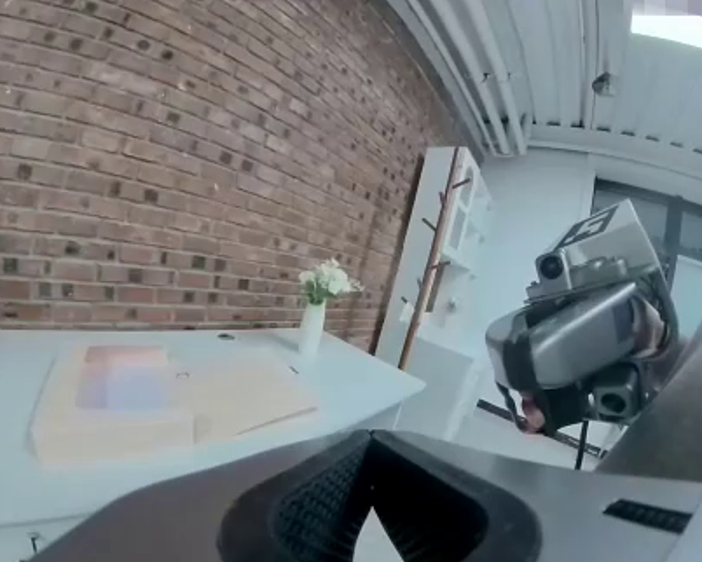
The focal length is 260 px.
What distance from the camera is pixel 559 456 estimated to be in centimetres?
147.9

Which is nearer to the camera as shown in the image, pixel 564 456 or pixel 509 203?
pixel 564 456

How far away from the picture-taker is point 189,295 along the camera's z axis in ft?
2.678

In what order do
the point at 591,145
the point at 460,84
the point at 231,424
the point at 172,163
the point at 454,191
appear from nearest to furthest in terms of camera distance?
1. the point at 231,424
2. the point at 172,163
3. the point at 454,191
4. the point at 460,84
5. the point at 591,145

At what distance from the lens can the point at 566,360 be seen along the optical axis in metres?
0.093

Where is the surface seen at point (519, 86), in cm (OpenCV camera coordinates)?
(141.7, -173.4, 177.3)

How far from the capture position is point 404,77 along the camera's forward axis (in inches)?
53.23

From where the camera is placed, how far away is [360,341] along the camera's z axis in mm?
1585

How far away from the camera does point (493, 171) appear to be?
241.3 centimetres

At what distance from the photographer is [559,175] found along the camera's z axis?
2074 millimetres

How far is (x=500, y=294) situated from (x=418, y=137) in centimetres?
158.1

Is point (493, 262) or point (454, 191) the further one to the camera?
point (493, 262)

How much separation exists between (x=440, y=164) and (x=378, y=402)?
4.660 feet

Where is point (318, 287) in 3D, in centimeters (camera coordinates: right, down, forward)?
(-9.8, 1.8, 79.4)

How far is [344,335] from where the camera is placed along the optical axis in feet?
4.799

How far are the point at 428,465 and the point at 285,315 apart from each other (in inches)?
43.72

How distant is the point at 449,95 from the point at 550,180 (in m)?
1.308

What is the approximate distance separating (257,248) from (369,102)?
0.921 meters

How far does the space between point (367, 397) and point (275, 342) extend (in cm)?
40.9

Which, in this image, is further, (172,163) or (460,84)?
(460,84)

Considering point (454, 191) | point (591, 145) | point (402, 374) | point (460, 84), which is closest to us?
point (402, 374)

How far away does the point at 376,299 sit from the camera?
5.302 ft

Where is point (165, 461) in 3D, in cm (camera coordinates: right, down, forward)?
(-28.3, 26.2, 30.0)
